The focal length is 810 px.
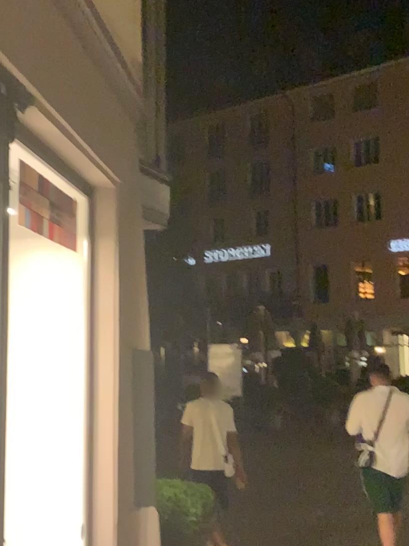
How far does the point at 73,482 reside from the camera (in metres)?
4.65

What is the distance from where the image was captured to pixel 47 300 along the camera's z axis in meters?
4.81

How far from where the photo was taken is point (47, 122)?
3497 millimetres

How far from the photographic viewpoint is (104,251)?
492cm

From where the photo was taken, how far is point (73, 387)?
4721mm

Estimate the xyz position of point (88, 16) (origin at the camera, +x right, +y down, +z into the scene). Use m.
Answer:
(-0.58, -1.29, 4.04)

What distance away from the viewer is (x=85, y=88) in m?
4.05

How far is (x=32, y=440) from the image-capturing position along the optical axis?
15.5ft

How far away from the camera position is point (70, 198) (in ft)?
15.0

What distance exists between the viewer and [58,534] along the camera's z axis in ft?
15.1
